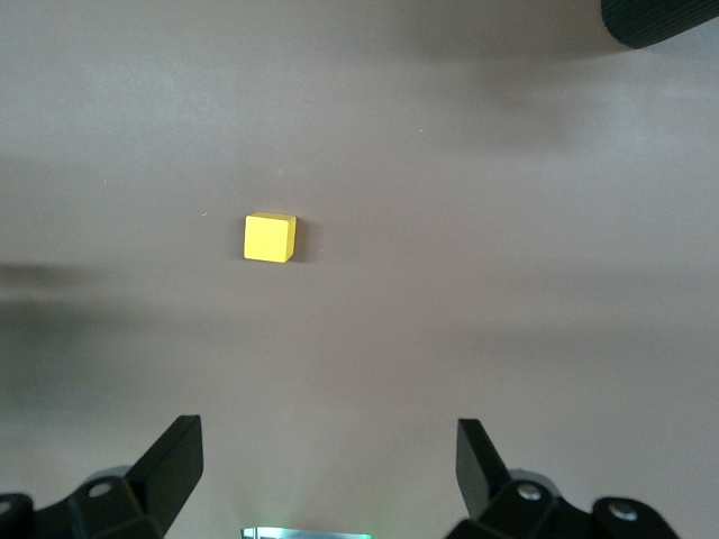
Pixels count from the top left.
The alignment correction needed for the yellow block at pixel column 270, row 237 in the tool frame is 9.1 cm left and 5.9 cm up.
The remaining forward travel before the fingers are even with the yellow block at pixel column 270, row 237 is 34.1 cm.
